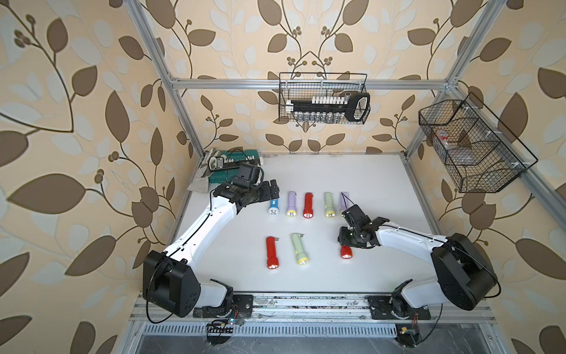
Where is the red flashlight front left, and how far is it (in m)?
(273, 262), 0.834 m
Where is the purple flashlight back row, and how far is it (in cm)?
(291, 212), 96.4 cm
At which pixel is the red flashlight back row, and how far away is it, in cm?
(308, 213), 96.4 cm
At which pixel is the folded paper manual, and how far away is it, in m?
(200, 184), 1.093 m
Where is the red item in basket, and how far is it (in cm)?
(443, 135), 81.6 cm
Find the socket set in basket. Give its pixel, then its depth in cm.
(355, 106), 84.8 cm
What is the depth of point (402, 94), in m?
0.980
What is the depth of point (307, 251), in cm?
87.8
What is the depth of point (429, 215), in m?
1.027
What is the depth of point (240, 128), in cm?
113.5
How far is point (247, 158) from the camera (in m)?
1.117
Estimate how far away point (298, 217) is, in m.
0.969
